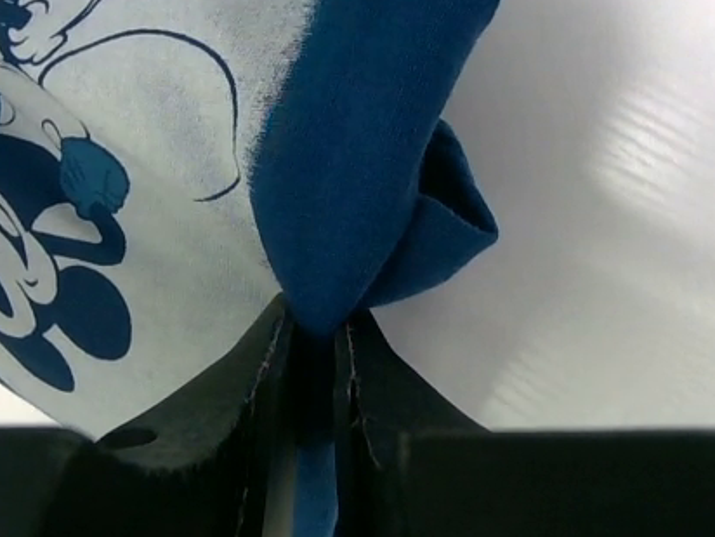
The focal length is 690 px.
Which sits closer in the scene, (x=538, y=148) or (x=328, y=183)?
(x=328, y=183)

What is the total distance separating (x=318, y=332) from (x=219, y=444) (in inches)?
2.25

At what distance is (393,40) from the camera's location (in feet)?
0.404

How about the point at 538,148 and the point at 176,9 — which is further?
the point at 538,148

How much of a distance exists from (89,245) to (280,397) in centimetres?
9.3

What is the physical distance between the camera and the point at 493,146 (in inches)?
9.53

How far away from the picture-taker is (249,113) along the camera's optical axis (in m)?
0.134

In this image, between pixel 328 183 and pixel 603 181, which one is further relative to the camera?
pixel 603 181

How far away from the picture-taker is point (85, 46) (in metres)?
0.148

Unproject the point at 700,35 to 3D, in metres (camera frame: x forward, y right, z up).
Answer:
(0.209, 0.107, 0.072)

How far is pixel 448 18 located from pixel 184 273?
0.085 m

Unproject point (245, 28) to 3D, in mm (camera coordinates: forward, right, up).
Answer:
(134, -23, 48)

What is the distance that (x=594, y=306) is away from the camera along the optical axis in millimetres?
234

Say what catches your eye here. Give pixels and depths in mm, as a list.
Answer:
- gathered navy t-shirt (377, 54): 124 mm

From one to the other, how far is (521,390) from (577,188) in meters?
0.074

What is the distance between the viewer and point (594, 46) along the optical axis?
223 millimetres

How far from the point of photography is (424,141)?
0.127 metres

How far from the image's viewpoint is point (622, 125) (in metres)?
0.223
